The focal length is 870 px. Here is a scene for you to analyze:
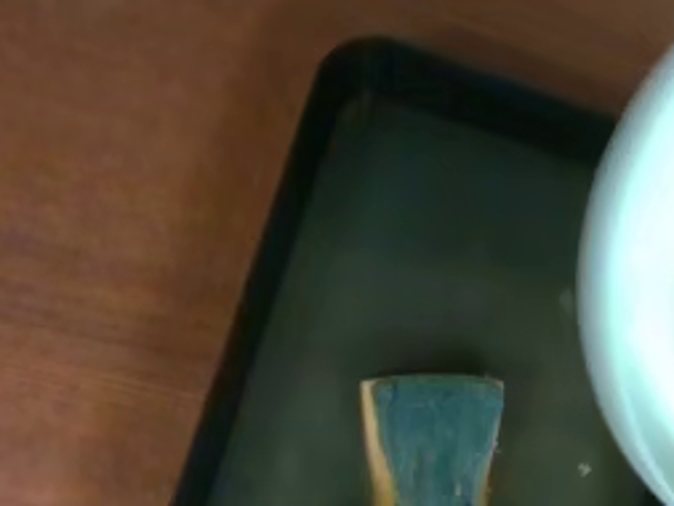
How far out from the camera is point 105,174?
37.9 cm

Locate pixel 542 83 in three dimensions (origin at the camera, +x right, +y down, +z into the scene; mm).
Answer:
(95, -79, 396)

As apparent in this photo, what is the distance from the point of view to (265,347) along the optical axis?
35.7cm

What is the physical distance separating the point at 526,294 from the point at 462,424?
0.231ft

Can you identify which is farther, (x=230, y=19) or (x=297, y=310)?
(x=230, y=19)

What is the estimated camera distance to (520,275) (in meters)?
0.367

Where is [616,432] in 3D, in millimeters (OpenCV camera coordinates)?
(74, 48, 219)

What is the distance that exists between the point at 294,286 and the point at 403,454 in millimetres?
84

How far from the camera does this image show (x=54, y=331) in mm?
361

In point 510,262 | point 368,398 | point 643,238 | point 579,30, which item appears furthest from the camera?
point 579,30

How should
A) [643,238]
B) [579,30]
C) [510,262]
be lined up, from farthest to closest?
[579,30] → [510,262] → [643,238]

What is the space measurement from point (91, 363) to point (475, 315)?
0.499 ft

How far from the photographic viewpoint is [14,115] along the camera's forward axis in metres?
0.384

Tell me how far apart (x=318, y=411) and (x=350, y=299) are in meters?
0.047

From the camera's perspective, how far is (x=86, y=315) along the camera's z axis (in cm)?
36.2

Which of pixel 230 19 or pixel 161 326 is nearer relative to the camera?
pixel 161 326

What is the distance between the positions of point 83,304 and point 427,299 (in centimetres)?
13.5

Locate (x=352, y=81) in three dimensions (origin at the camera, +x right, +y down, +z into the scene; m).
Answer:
(0.008, -0.073, 0.377)

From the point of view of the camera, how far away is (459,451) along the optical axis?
32.2cm

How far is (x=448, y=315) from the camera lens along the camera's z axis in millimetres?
362

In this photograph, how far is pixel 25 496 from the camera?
0.344 m

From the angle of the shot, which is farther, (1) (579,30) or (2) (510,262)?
(1) (579,30)

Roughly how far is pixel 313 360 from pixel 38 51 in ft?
0.566
